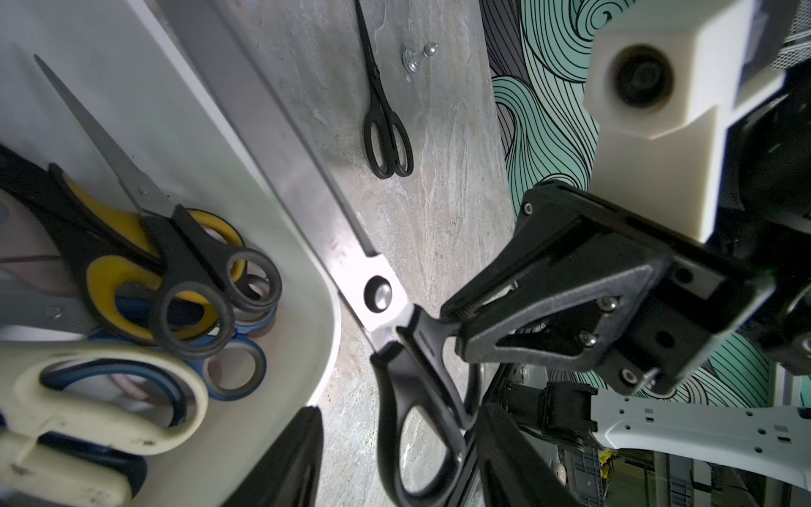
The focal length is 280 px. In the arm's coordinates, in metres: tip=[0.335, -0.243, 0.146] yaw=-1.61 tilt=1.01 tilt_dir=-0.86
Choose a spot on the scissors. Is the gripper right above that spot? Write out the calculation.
Scissors: at (381, 117)
Spot straight below the gripper: (247, 365)
Offset right in the picture ≈ 0.121 m
Offset up in the picture ≈ 0.217 m
Picture right, in the arm's axes = (cos(yaw), sin(yaw)) = (cos(-1.61), sin(-1.61)) = (-0.039, -0.999)
Picture up, in the arm's axes = (-sin(yaw), cos(yaw)) = (0.999, -0.039)
Move = offset right × picture right + offset up × picture up = 0.121 × (-0.039, -0.999) + 0.217 × (0.999, -0.039) = (0.212, -0.129) m
Goal = tip + move = (0.335, -0.243) + (0.212, -0.129) = (0.547, -0.372) m
Length of the move = √(0.212² + (-0.129)²) = 0.248 m
Lined up (within 0.02 m)? 0.248 ≥ 0.02, so no
